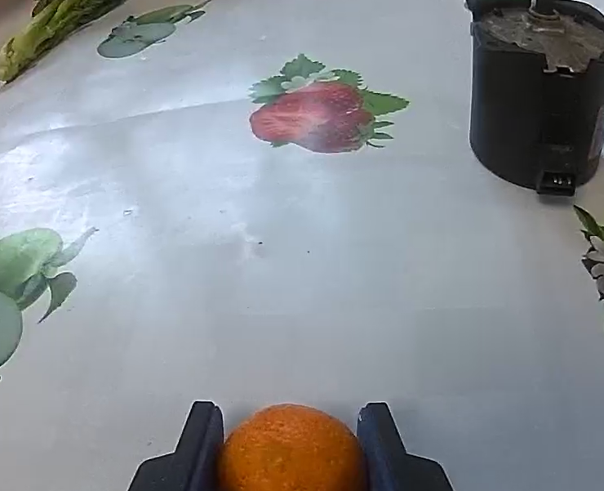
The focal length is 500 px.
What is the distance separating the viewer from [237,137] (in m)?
0.228

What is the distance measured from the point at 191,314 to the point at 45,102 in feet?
0.727

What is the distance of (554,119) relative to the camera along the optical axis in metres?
0.157

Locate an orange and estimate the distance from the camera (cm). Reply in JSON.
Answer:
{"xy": [292, 479], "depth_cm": 9.4}

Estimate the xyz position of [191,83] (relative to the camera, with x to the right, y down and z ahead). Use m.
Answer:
(-0.062, -0.093, 0.272)

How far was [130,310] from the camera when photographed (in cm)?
16.7

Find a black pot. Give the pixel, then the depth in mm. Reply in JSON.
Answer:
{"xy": [544, 109], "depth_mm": 156}

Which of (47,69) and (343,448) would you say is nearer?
(343,448)

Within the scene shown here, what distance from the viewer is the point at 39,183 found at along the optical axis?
0.231m

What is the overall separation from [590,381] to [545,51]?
0.106m

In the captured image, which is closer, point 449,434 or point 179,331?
point 449,434

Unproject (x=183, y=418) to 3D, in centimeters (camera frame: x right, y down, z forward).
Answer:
(-3.5, 5.0, 13.8)

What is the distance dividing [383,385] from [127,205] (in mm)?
132

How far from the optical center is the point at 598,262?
15.5 centimetres

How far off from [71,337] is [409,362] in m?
0.115

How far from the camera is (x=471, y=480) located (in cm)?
11.5

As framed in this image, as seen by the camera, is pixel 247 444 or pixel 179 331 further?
pixel 179 331

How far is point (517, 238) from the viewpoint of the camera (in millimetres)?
167

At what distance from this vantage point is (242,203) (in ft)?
0.644
